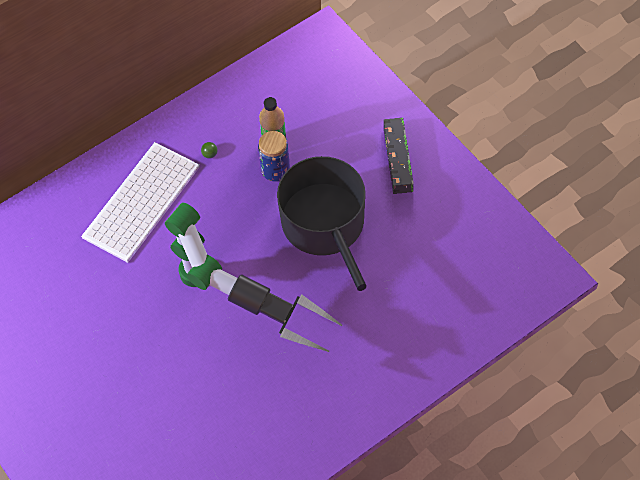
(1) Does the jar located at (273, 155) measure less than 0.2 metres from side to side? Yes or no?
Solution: yes
